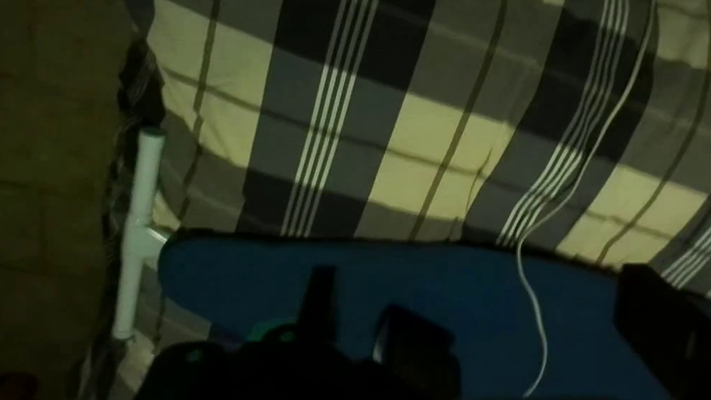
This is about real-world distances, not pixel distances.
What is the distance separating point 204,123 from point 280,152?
0.318ft

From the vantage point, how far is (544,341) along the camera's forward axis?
79.1cm

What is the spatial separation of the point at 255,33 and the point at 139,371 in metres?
0.605

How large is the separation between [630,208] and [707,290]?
0.228 m

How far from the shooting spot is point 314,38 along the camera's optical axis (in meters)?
0.577

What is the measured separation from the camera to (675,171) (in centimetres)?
66.6

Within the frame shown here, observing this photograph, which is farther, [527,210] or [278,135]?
[527,210]

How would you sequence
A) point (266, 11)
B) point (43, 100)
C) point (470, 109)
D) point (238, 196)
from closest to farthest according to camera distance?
point (266, 11), point (470, 109), point (238, 196), point (43, 100)

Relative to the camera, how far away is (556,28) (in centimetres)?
60.5

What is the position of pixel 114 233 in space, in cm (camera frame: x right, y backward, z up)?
(-36.0, -80.5, -5.1)

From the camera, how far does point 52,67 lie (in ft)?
4.210

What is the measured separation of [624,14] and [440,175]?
29.9 centimetres

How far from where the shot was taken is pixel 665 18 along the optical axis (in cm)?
65.8

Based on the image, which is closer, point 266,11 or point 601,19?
point 266,11

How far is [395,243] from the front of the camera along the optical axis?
28.24 inches

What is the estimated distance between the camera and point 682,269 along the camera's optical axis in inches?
29.46

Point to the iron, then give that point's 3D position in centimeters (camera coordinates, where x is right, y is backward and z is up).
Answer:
(422, 356), at (9.0, -68.8, -21.0)

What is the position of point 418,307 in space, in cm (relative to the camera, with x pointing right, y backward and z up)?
(9.1, -75.1, -15.6)
